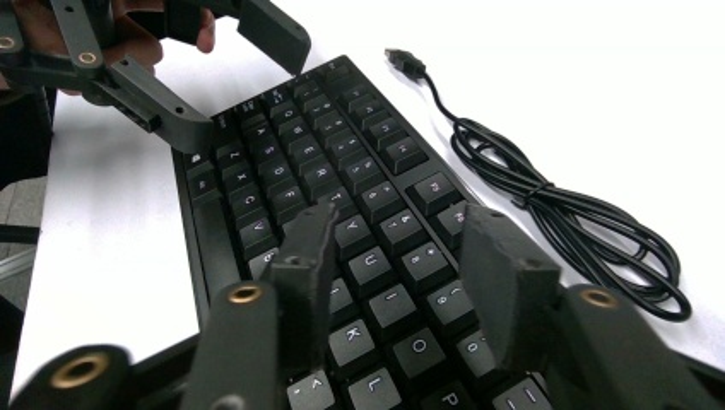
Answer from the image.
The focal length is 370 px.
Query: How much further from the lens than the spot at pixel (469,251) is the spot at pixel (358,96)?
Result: About 12.4 centimetres further away.
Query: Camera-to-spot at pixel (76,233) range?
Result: It's roughly 22.1 centimetres from the lens.
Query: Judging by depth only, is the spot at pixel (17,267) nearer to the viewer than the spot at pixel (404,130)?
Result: No
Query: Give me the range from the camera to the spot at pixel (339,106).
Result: The camera is 21.8 centimetres from the spot at pixel (339,106).
